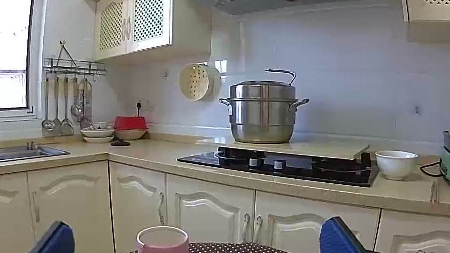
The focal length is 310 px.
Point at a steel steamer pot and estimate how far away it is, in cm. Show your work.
Location: (263, 108)
Edges: (230, 126), (295, 97)
Size in the image = sqrt((295 - 230)^2 + (126 - 97)^2) = 71 px
True size ≈ 28.5 cm
Distance = focal length * true size / size in the image = 310 * 28.5 / 71 = 124.4 cm
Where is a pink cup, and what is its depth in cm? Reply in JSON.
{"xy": [163, 248], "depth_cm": 41.8}
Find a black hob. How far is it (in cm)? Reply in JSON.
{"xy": [360, 171], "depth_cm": 95.1}
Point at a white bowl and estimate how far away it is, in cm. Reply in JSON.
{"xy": [395, 165], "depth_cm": 80.6}
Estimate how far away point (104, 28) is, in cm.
185.3
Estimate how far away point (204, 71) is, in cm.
170.2
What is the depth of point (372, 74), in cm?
115.6
